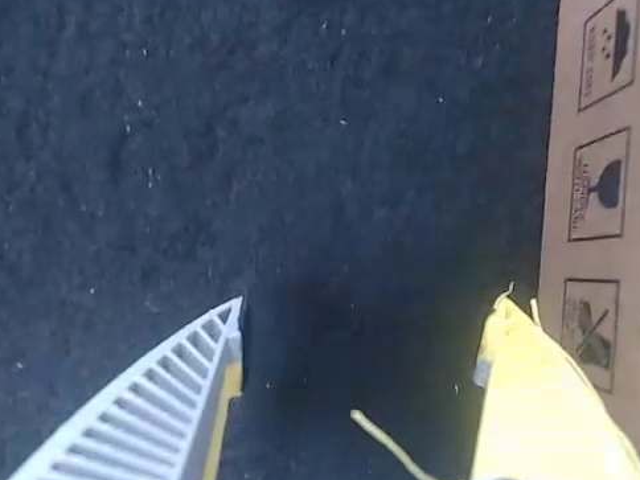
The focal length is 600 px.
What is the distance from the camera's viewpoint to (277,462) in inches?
5.94

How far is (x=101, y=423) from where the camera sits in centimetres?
9.1

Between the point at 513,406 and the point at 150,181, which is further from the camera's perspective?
the point at 150,181

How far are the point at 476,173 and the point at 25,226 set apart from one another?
4.55 inches

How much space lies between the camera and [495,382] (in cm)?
10.4

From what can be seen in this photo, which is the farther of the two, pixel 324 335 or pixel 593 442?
pixel 324 335

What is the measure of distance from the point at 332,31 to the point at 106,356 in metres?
0.101

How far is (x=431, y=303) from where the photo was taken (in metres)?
0.157

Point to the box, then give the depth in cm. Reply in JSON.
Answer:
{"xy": [594, 175], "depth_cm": 13.2}

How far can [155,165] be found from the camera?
15.1cm

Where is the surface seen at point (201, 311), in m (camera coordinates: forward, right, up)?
(0.151, -0.030, -0.018)

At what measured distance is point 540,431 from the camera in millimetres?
91

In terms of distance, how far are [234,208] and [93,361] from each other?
5.1cm

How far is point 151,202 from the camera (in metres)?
0.151

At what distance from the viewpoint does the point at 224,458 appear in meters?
0.150

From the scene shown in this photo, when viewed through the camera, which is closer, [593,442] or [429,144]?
[593,442]

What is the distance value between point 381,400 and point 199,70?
0.096 m

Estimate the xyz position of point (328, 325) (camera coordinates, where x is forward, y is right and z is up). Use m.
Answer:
(0.154, 0.002, -0.022)
